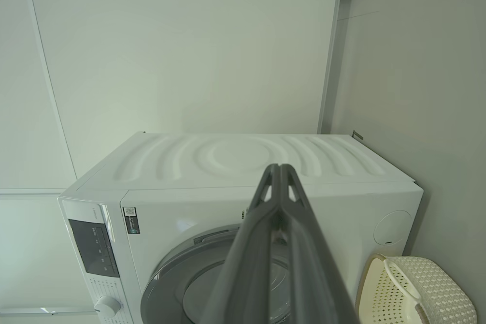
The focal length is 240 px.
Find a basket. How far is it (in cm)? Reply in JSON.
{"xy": [409, 290], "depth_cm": 43.8}
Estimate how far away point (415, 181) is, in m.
0.58
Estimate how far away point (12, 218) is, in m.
1.02
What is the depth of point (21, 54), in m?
0.81
